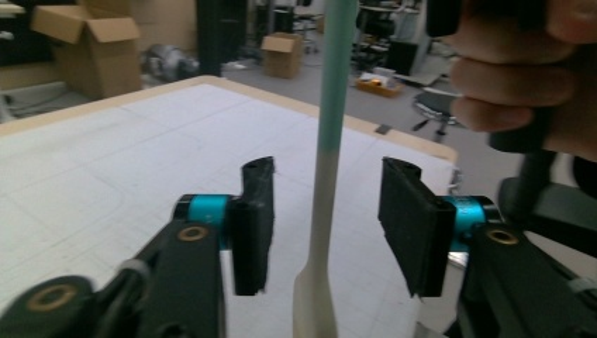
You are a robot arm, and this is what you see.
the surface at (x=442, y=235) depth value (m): 0.07
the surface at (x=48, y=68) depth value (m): 2.19
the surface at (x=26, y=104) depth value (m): 1.93
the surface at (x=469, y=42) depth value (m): 0.15
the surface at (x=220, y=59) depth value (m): 1.45
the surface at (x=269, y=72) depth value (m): 3.02
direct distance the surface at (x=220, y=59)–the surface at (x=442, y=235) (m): 1.53
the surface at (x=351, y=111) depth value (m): 2.39
